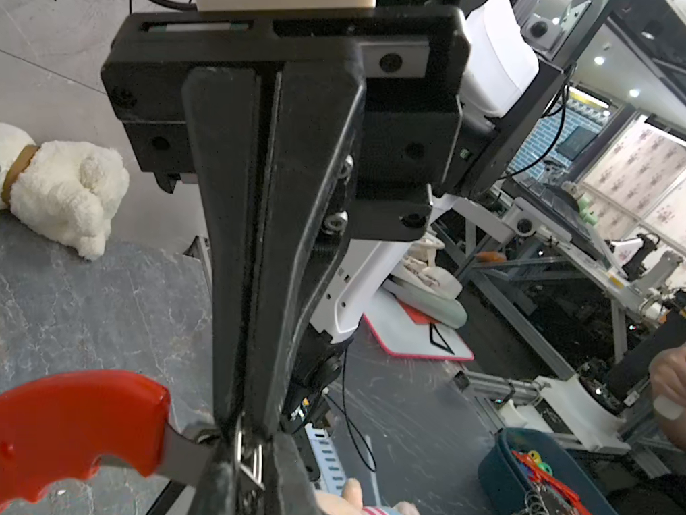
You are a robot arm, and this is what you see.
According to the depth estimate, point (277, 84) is 4 inches from the camera.
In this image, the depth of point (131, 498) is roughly 16 inches.
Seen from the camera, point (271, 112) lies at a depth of 4 inches.
